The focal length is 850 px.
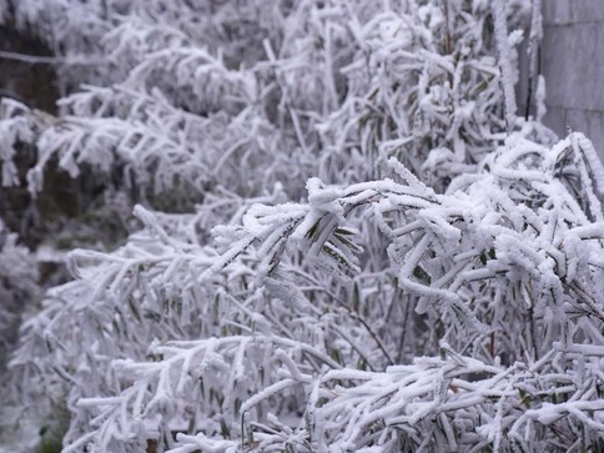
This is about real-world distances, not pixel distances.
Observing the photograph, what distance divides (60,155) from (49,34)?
2640 mm

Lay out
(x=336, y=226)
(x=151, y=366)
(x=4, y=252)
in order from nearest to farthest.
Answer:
(x=336, y=226), (x=151, y=366), (x=4, y=252)

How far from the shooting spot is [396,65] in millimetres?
2897

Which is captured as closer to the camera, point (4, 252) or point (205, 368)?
point (205, 368)

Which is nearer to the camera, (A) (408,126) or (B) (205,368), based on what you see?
(B) (205,368)

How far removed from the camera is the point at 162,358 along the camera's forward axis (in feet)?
8.11

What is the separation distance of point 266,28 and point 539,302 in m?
4.30

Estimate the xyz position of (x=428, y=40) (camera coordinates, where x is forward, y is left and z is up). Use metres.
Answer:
(2.85, -0.43, 0.62)

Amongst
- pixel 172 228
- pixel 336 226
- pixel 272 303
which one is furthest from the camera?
pixel 172 228

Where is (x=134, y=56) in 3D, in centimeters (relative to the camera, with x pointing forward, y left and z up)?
(511, 101, 102)

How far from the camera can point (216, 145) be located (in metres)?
4.20

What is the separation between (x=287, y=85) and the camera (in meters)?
4.02

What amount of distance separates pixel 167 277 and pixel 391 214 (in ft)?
2.88

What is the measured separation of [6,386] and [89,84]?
8.08ft

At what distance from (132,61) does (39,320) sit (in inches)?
112

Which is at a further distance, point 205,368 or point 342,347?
point 342,347

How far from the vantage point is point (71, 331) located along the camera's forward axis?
2921mm

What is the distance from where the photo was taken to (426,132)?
2.75m

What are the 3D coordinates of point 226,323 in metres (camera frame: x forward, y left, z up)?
(2.53, 0.22, -0.29)

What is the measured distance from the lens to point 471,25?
2.82 metres

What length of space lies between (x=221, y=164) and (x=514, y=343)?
2057 millimetres

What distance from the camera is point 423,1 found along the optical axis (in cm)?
300

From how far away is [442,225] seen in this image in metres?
1.51
